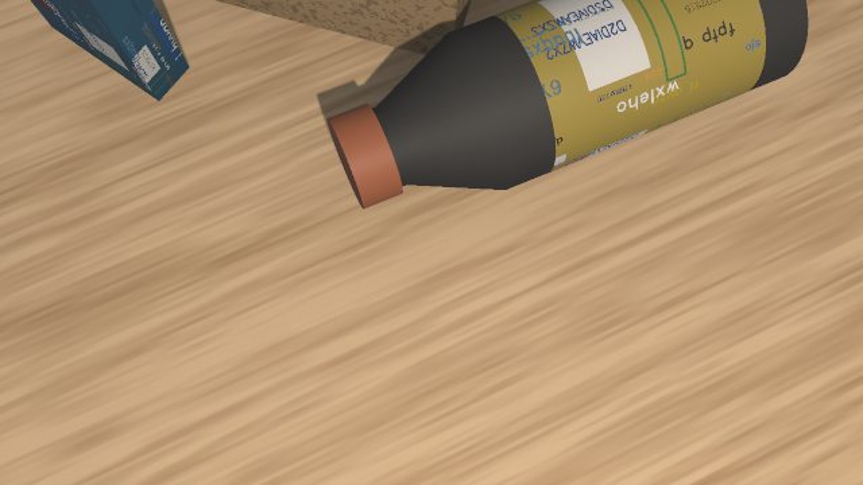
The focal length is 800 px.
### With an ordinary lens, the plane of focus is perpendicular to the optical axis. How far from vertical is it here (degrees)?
73

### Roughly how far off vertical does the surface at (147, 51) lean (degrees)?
0

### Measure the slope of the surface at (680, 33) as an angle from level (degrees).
23

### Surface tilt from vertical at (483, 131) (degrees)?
47

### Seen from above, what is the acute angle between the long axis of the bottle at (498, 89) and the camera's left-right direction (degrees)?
23

